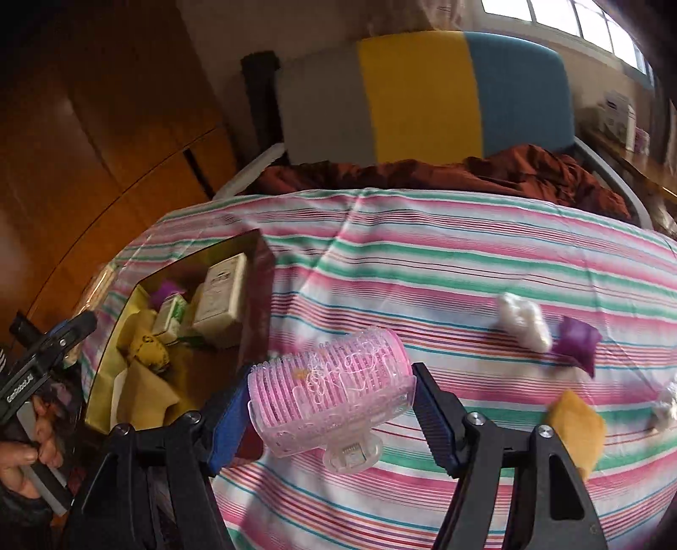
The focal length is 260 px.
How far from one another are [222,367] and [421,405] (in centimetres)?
23.5

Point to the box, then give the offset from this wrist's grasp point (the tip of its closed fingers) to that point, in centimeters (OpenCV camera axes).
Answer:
(127, 305), offset (-34.7, -1.9, 20.8)

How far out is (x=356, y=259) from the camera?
32.2cm

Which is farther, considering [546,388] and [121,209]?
[121,209]

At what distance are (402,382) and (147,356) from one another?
298mm

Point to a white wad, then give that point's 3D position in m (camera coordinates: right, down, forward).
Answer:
(523, 320), at (0.157, 0.021, 0.171)

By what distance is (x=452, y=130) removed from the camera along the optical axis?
2.166 ft

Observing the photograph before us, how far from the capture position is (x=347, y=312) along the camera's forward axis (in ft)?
0.863

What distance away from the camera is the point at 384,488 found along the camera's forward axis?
14.8 centimetres

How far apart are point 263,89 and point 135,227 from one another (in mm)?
803

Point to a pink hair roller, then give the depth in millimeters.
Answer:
(334, 389), 92 millimeters

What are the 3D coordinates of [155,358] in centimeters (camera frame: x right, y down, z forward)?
(-21.6, 7.7, 25.7)

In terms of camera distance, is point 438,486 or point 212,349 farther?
point 212,349

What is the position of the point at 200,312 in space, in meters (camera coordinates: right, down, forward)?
(-0.142, 0.019, 0.252)

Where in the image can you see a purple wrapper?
(578, 343)

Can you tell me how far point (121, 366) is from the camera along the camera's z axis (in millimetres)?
296

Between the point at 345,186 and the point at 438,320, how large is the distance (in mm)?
355

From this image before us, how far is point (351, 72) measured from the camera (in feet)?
2.138

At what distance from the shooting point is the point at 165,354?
0.890 ft

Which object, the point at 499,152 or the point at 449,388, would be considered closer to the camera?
the point at 449,388

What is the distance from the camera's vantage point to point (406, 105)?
26.18 inches
